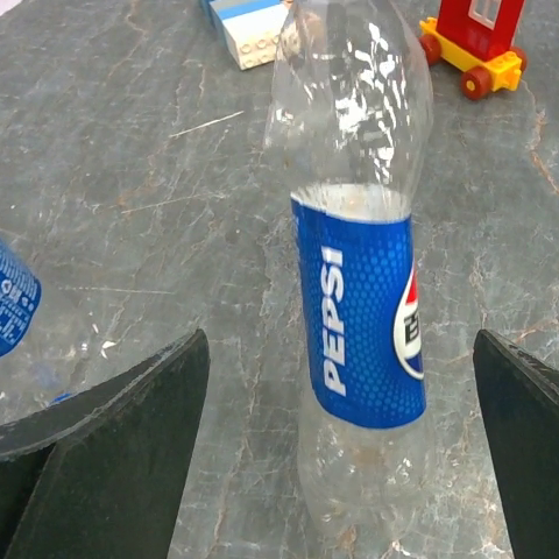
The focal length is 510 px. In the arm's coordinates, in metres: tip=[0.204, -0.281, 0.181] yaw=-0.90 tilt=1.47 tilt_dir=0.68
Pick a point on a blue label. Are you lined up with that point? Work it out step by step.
Blue label: at (355, 255)
Where the gripper would land if it went straight down: (344, 368)
Error right in the picture: about 0.005 m
Error up in the picture: about 0.023 m
Picture right, in the arm's axes = (cos(yaw), sin(yaw)) = (cos(-0.90), sin(-0.90)) = (0.622, -0.783)
Picture up, in the arm's axes = (-sin(yaw), cos(yaw)) = (0.783, 0.622)
Move = error right * picture right + error up * picture up = 0.005 * (0.622, -0.783) + 0.023 * (0.783, 0.622) = (0.021, 0.010) m
Goal = tip + move = (0.204, -0.281) + (0.021, 0.010) = (0.225, -0.271) m
Length of the move = sqrt(0.021^2 + 0.010^2) = 0.023 m
Lined up (within 0.02 m)? 0.023 >= 0.02, so no
